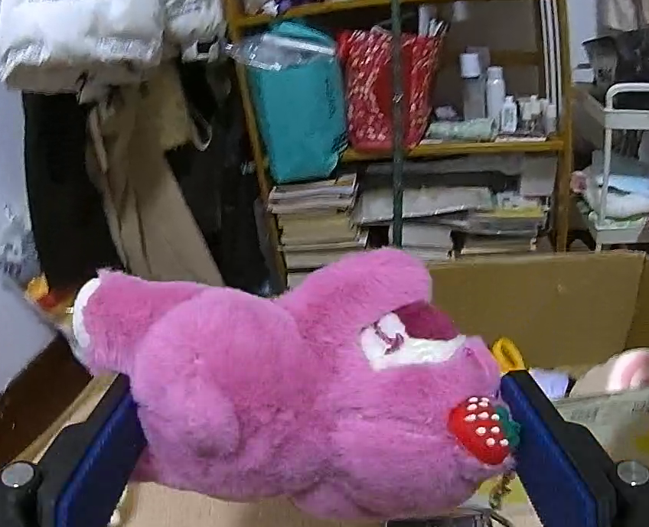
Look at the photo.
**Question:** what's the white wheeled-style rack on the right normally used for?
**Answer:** holding and storing household items

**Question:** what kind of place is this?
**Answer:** It's a cluttered indoor room with storage shelves and hanging clothes.

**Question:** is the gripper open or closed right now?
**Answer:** open, jaws apart around a toy

**Question:** What's the depth to the surface at (387,69) in cm? Format: JSON
**Answer:** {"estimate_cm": 87.2}

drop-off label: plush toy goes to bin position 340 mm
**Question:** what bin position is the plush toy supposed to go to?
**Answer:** The plush toy should go to bin position 340 mm.

**Question:** From the camera's point of view, is the pink plush bear @ (301,389) or the white cart @ (637,175) farther away? Format: JSON
**Answer:** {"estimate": "white cart"}

**Question:** Is the cluttered wooden shelf @ (407,92) nearer the camera than the open cardboard box @ (562,299) is? Format: JSON
**Answer:** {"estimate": false}

